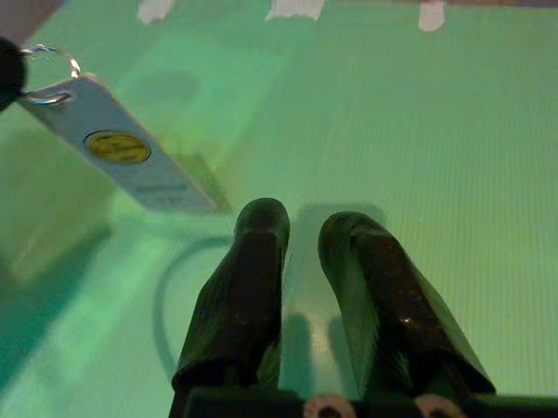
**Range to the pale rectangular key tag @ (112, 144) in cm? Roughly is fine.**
Around 14 centimetres.

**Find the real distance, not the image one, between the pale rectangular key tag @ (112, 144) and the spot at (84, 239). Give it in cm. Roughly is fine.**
Around 9 centimetres.

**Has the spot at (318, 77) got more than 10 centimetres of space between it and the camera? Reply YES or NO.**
YES.

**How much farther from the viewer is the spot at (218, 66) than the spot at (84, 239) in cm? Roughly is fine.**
Around 7 centimetres.

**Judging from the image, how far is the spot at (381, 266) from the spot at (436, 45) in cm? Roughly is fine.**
Around 24 centimetres.

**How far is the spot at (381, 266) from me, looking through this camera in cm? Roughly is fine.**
Around 7 centimetres.

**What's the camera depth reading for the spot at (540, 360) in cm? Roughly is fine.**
Around 14 centimetres.

